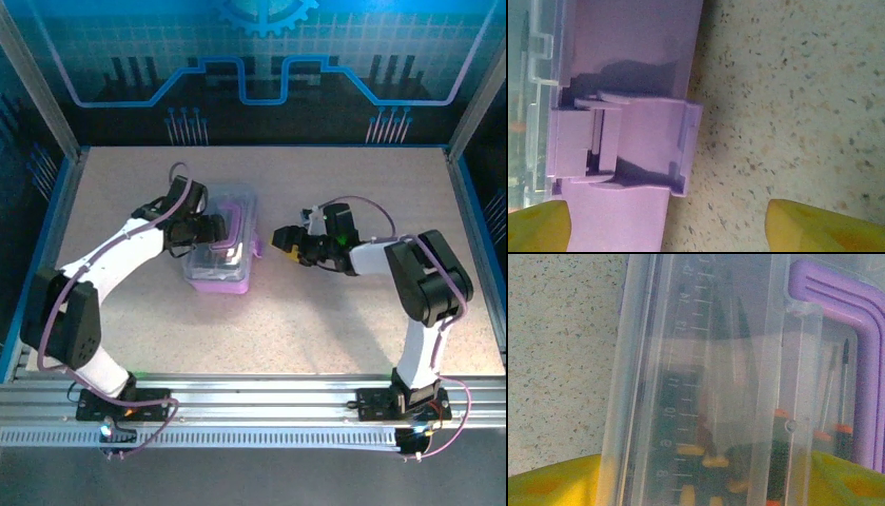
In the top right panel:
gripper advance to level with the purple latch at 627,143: 43 millimetres.
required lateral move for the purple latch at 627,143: Left.
